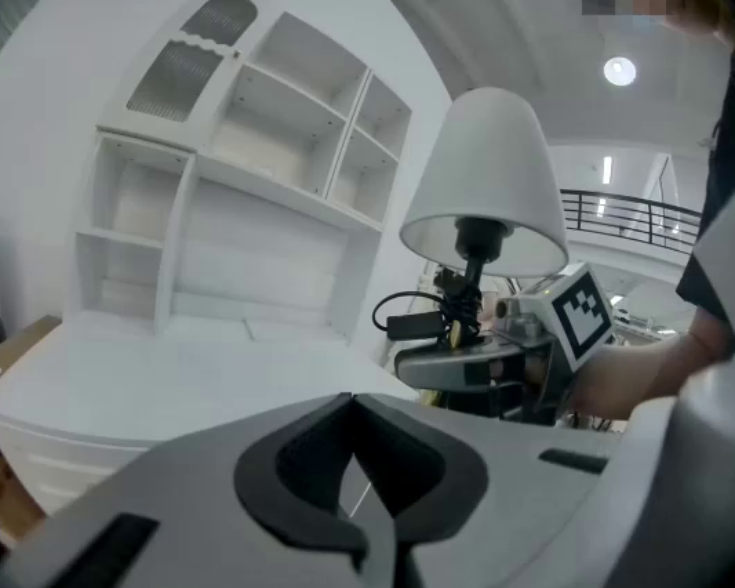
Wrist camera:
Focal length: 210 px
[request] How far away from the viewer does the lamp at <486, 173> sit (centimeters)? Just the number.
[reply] 12.2
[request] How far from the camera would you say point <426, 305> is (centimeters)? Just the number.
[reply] 156.0
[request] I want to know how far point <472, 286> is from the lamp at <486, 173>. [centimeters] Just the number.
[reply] 9.1
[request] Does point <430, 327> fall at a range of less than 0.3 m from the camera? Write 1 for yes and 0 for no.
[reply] 1
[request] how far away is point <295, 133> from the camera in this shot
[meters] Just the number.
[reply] 0.714
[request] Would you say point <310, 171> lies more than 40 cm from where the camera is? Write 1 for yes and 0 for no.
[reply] 1
